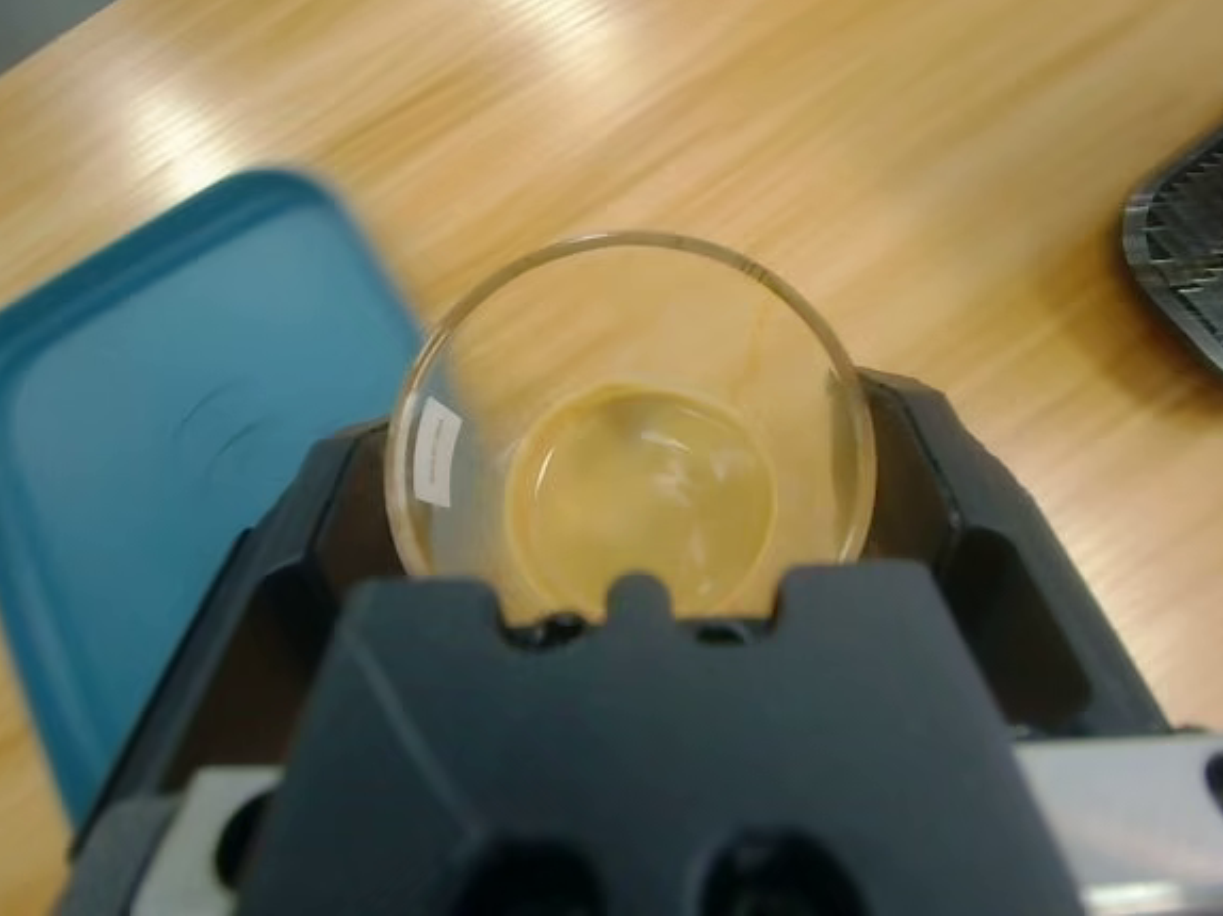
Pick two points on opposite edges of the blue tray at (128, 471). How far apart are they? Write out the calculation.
True size ≈ 18.6 cm
Edges: (0, 615), (314, 184)
Size in the image = √((314 − 0)² + (615 − 184)²) = 533 px
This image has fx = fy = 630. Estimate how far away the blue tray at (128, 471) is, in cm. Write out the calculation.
Depth = focal length × true size / size in the image = 630 × 18.6 / 533 = 22.0 cm
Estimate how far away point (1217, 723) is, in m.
0.181
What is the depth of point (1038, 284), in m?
0.212
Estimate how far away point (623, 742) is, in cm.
4.6
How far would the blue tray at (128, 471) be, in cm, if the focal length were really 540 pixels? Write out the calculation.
Depth = focal length × true size / size in the image = 540 × 18.6 / 533 = 18.8 cm
